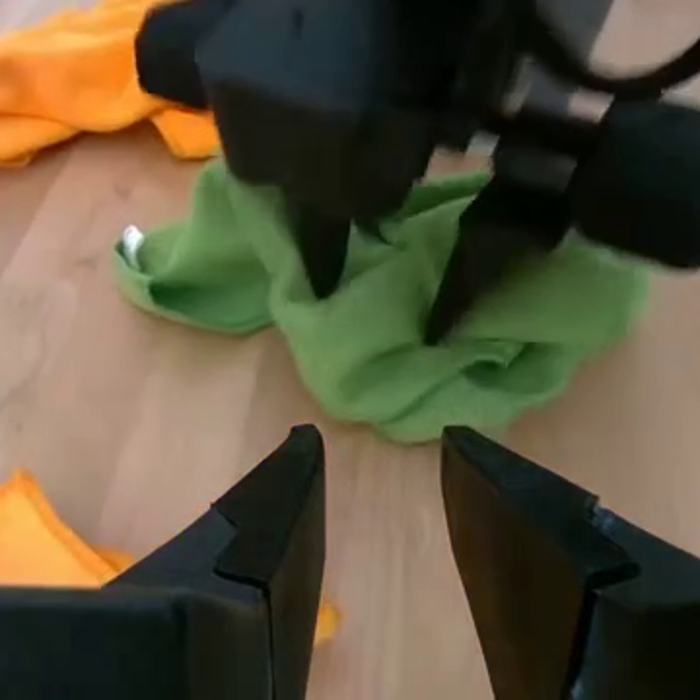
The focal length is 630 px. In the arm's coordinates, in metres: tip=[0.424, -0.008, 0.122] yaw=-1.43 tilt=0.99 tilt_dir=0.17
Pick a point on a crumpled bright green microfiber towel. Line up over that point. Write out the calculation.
Crumpled bright green microfiber towel: pixel (376, 341)
Spot straight below the gripper: (374, 635)
Gap right in the picture ≈ 0.004 m
Gap up in the picture ≈ 0.094 m
Picture right, in the arm's axes = (cos(yaw), sin(yaw)) = (cos(-1.43), sin(-1.43)) = (0.140, -0.990)
Picture up, in the arm's axes = (-sin(yaw), cos(yaw)) = (0.990, 0.140)
Move = gap right * picture right + gap up * picture up = 0.004 * (0.140, -0.990) + 0.094 * (0.990, 0.140) = (0.094, 0.009) m
New position = tip + move = (0.424, -0.008) + (0.094, 0.009) = (0.518, 0.001) m
Length of the move = sqrt(0.094^2 + 0.009^2) = 0.094 m
Already lined up (within 0.02 m)? 0.094 >= 0.02, so no
